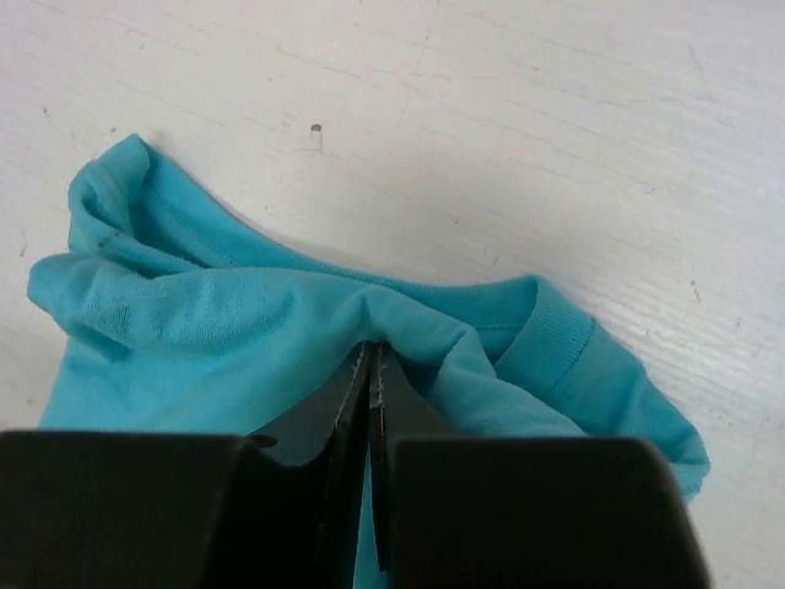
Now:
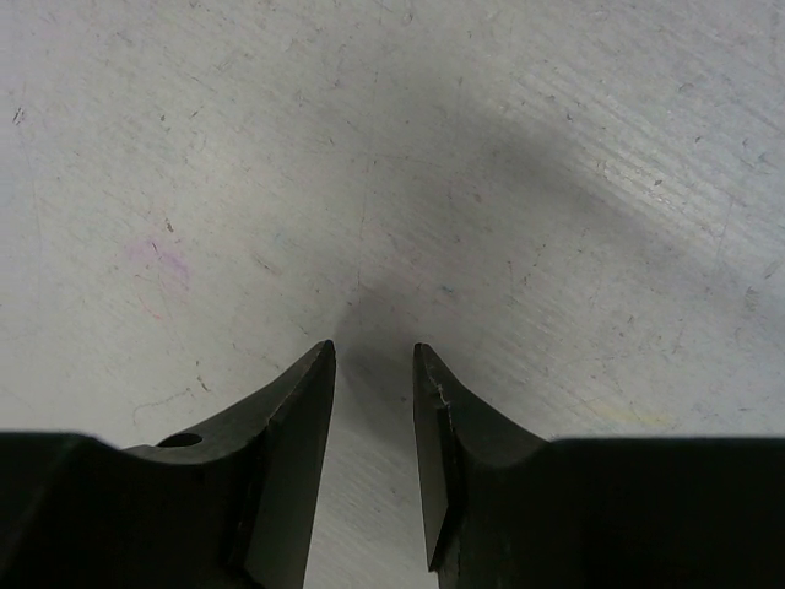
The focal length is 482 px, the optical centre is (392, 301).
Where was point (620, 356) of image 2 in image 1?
out of view
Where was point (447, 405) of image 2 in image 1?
on the gripper
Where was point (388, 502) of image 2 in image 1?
out of view
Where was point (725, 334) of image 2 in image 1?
out of view
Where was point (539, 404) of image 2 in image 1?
out of view
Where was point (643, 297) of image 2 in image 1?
out of view
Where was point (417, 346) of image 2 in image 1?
moved
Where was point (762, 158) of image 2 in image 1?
out of view
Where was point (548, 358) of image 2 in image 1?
out of view
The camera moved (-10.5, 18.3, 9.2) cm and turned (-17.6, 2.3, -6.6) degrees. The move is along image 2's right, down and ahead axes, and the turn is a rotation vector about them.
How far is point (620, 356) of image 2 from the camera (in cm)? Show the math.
Same point in image 1: out of view, so can't triangulate
Depth ~ 13.5 cm
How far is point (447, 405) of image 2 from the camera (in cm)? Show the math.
Same point in image 1: it moves with the camera, so can't triangulate
Depth ~ 9.7 cm
